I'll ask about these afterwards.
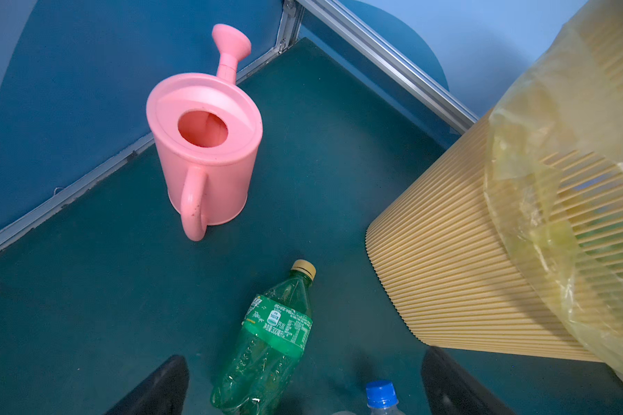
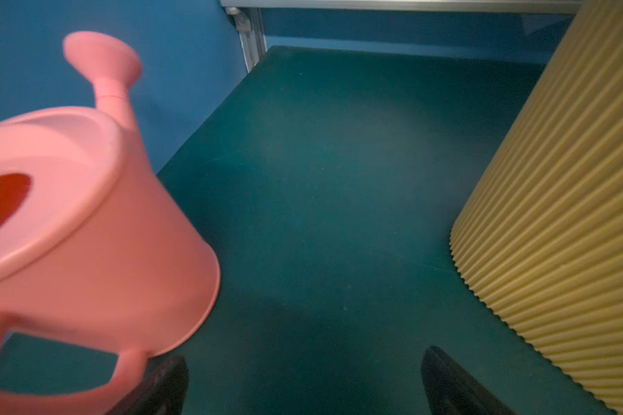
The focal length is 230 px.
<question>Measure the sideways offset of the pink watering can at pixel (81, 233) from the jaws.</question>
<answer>Looks like 8 cm to the left.</answer>
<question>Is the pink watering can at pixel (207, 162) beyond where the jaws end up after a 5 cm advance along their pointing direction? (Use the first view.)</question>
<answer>Yes.</answer>
